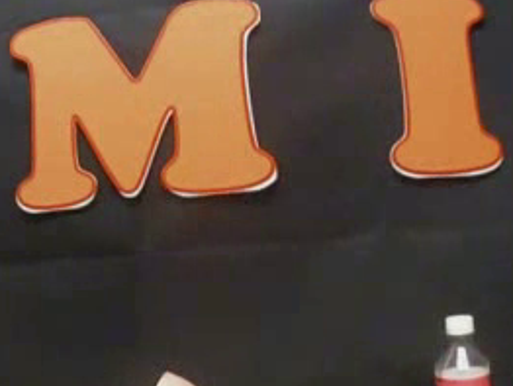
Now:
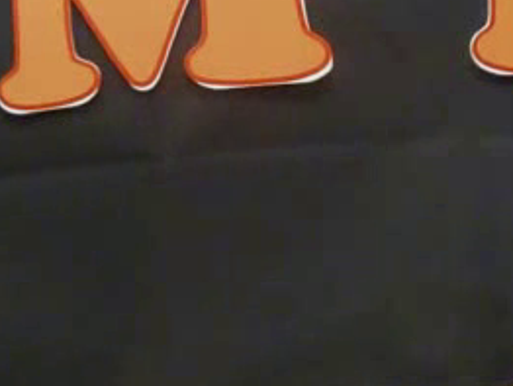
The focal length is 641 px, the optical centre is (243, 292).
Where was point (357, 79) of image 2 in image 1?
[298, 185]
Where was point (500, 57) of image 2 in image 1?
[415, 163]
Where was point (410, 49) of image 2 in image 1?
[341, 159]
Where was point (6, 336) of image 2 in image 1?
out of view
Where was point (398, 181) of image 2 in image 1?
[333, 266]
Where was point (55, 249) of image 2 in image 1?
[55, 322]
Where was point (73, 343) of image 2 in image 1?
out of view
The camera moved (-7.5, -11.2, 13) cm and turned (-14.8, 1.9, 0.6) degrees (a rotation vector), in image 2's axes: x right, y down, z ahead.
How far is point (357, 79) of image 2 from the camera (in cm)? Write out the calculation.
Match in image 1: (298, 185)
Lens distortion: too large to triangulate
Depth by eye ≈ 61.4 cm
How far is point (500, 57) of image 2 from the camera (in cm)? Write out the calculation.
Match in image 1: (415, 163)
Lens distortion: too large to triangulate
Depth by eye ≈ 59.9 cm
